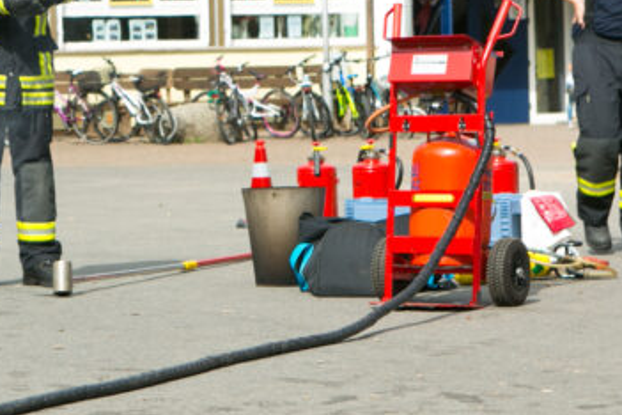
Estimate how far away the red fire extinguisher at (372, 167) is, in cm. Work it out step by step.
Edge pixels: (367, 142), (367, 198)
Physical span ~ 30.2 cm
Apparent span = 198 - 142 = 56 px
Focal length ~ 2140 px
Depth = focal length * physical span / apparent span = 2140 * 30.2 / 56 = 1154.1 cm
